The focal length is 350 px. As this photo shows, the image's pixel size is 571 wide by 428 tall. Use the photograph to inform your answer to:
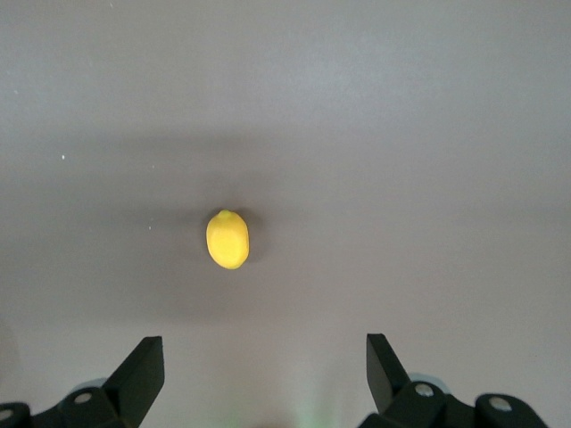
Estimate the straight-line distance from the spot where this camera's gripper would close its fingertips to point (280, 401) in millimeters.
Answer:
569

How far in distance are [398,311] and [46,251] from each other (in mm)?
590

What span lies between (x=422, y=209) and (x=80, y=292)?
0.575 metres

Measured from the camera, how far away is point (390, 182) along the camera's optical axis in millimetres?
522

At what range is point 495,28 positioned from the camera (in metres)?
0.457

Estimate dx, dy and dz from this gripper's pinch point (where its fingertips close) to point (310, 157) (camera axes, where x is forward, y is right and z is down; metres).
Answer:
(0.345, 0.044, -0.145)

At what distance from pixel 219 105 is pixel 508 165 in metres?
0.436

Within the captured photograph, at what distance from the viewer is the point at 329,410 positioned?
65.8cm

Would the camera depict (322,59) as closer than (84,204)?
Yes

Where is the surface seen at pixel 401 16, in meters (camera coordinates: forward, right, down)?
(0.451, 0.151, -0.263)

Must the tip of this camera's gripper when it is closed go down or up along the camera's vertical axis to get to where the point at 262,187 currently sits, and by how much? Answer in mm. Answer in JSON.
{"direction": "up", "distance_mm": 102}

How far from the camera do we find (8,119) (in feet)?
1.599

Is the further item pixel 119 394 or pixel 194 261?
pixel 194 261

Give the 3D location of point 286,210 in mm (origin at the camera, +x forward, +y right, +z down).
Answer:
(535, -1, -7)

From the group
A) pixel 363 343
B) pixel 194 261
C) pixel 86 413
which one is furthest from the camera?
pixel 363 343

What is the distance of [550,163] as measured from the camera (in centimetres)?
51.5

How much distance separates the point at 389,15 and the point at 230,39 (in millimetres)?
212

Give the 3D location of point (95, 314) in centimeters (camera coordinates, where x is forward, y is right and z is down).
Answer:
(58.8, -33.1, 17.0)

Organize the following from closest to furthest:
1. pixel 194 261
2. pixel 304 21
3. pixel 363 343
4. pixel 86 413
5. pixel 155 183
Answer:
pixel 86 413 → pixel 304 21 → pixel 155 183 → pixel 194 261 → pixel 363 343

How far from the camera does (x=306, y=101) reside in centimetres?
48.4

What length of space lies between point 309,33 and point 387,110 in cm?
15.0

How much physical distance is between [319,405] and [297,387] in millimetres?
61

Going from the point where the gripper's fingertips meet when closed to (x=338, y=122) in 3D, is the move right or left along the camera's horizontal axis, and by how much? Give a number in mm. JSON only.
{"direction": "right", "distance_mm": 83}

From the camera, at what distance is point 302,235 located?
1.796ft

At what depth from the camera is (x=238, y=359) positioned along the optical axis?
0.619 m

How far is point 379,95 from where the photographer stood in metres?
0.483

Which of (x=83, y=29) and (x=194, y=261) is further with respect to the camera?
(x=194, y=261)
